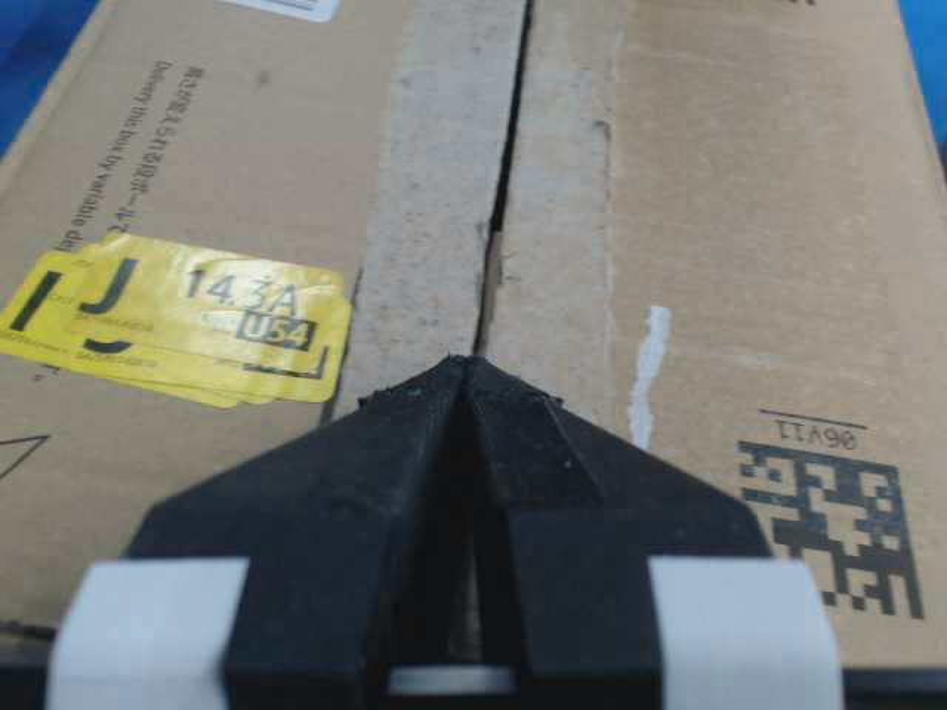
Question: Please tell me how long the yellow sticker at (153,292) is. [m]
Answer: 0.055

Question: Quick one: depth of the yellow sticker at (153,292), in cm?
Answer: 19.3

